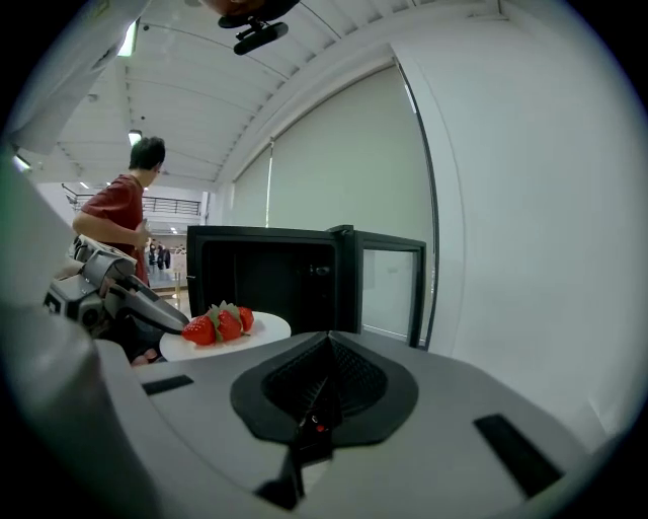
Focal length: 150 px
the spot at (231, 207) distance from the spot at (225, 330) (feet)	11.7
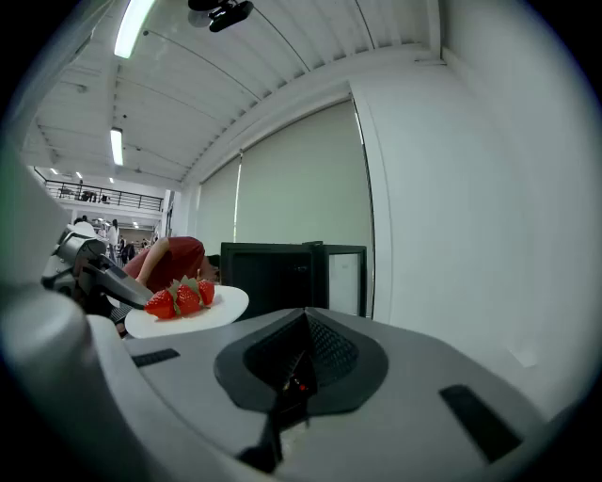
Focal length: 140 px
the spot at (291, 234) distance from the spot at (329, 229) (feet)	1.3
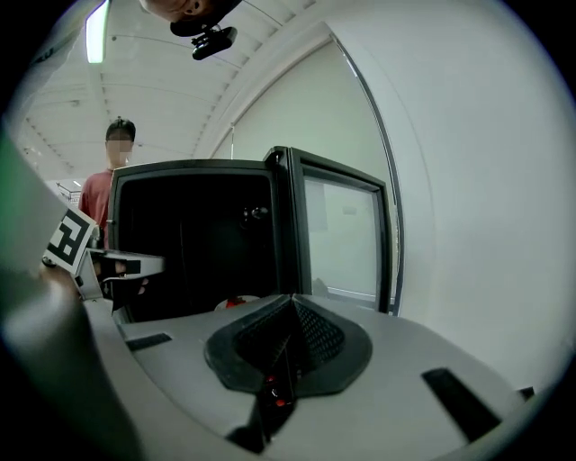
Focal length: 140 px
the spot at (320, 215) distance from the spot at (283, 112) (feet)	4.2
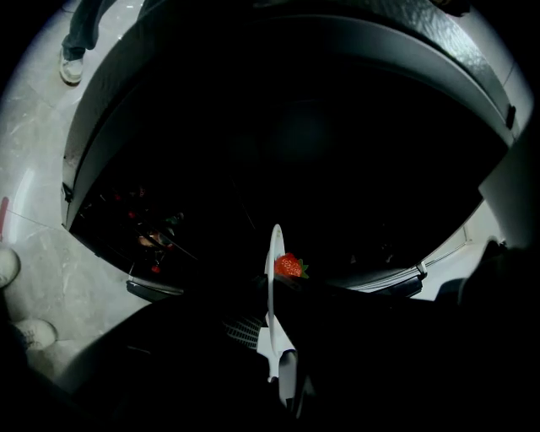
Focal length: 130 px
the spot at (304, 137) distance from the spot at (252, 322) (feet)	1.3
